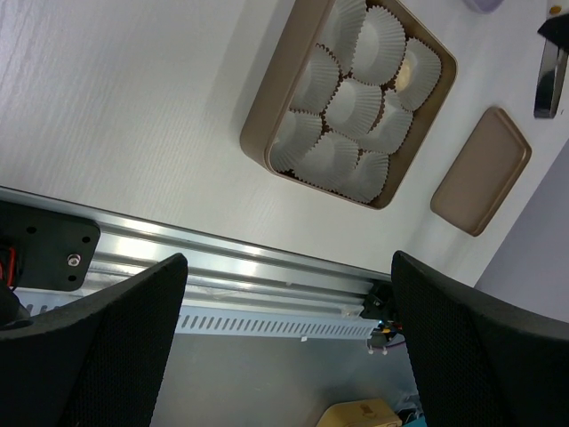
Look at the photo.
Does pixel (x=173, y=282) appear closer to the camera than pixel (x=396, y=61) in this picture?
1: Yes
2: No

1: Yes

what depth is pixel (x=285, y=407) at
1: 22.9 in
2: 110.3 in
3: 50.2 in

1: 22.9 in

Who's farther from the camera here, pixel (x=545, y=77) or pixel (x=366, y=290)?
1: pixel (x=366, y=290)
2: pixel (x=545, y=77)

1: pixel (x=366, y=290)

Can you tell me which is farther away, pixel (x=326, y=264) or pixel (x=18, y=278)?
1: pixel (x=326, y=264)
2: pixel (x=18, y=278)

1: pixel (x=326, y=264)

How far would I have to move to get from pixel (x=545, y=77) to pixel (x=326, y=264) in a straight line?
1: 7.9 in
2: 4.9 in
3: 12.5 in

3: 12.5 in

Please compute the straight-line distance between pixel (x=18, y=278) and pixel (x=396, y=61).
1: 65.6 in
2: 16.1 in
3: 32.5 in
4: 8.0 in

2: 16.1 in

